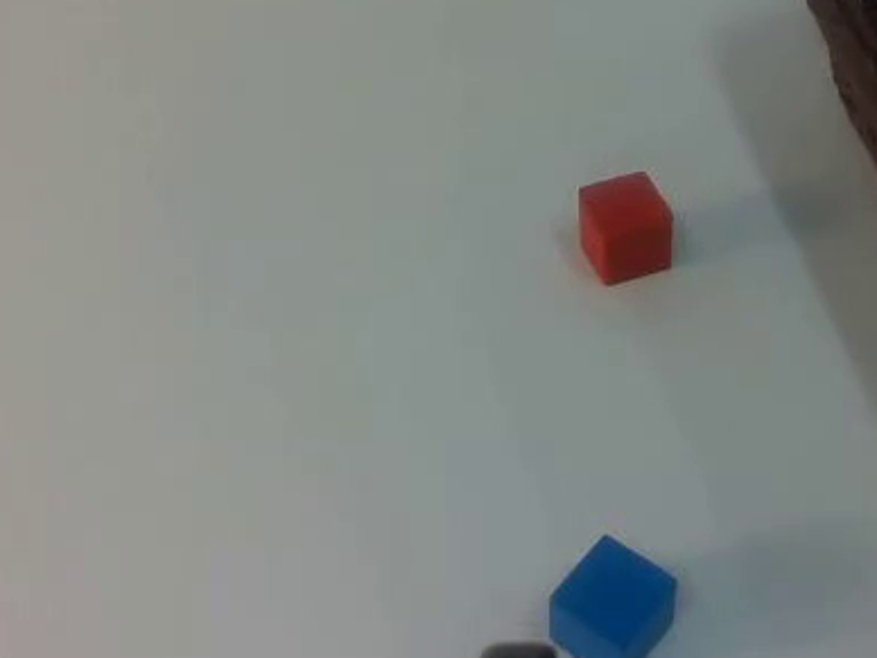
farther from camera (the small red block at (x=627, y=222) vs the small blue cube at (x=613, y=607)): the small red block
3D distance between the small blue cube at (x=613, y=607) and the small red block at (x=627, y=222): 16.6 cm
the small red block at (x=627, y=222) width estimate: 3.7 cm
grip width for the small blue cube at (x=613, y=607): 3.5 cm
